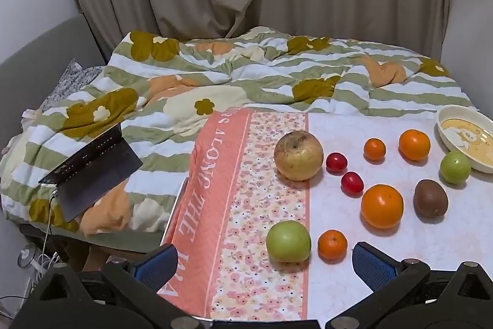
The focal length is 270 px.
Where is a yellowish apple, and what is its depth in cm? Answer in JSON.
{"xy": [299, 156], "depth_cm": 36.2}
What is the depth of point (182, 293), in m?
0.275
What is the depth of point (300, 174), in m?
0.375
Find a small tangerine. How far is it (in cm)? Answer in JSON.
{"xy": [332, 244], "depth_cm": 30.1}
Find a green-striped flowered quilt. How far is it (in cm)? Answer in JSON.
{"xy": [229, 76], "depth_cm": 101.7}
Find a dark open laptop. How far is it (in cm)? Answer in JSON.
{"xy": [90, 167], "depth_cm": 75.5}
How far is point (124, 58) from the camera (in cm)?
99.7
